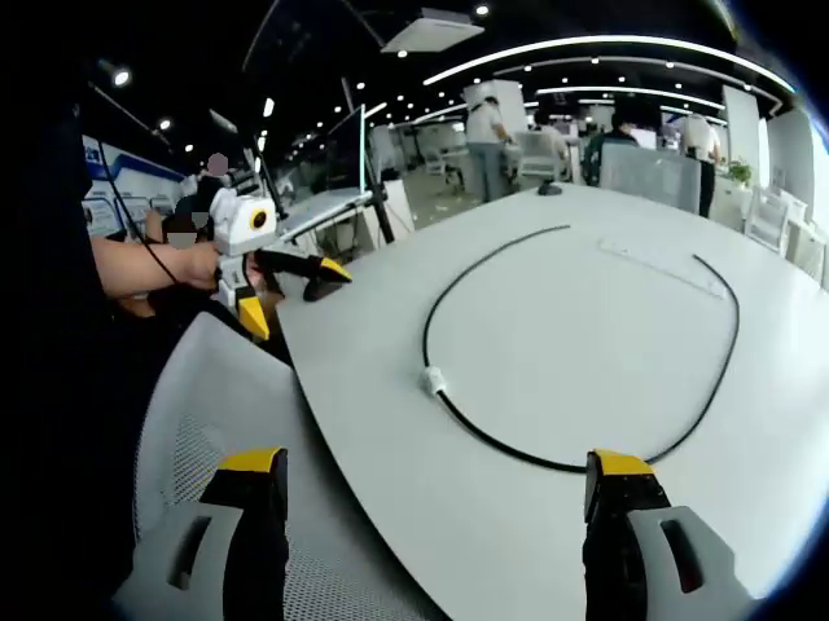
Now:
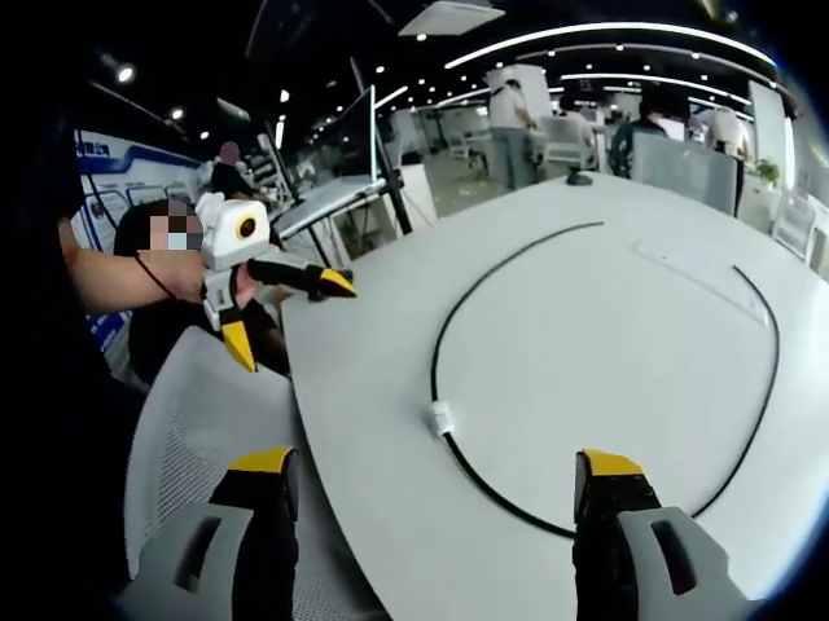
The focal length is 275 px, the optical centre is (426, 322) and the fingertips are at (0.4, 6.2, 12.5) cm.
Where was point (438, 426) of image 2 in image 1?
[432, 386]
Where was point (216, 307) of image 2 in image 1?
[233, 285]
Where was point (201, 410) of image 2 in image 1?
[212, 396]
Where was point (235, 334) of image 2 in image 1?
[251, 306]
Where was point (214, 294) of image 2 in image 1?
[229, 275]
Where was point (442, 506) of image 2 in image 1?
[440, 454]
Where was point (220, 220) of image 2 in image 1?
[236, 212]
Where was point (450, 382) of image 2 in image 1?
[440, 353]
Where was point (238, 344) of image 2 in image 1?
[255, 314]
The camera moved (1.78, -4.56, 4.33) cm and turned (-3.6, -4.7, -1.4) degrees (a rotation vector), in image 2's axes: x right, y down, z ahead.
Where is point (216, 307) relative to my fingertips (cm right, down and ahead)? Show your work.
Same point in image 1: (233, 285)
Lens distortion: too large to triangulate
Depth by eye ≈ 19.9 cm
Right of the camera ≈ -19.4 cm
Down from the camera ≈ -1.4 cm
From the fingertips = (right, down, depth) - fingertips = (-19.4, -1.4, 19.9) - (0.4, 6.2, 12.5) = (-19.8, -7.6, 7.4) cm
Between the fingers? no
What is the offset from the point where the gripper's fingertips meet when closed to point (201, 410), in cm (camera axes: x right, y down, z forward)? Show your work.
Same point in image 1: (212, 396)
Lens distortion: too large to triangulate
Depth by eye ≈ 20.0 cm
Right of the camera ≈ -23.2 cm
Down from the camera ≈ 9.1 cm
From the fingertips = (right, down, depth) - fingertips = (-23.2, 9.1, 20.0) - (0.4, 6.2, 12.5) = (-23.6, 2.9, 7.5) cm
Between the fingers? no
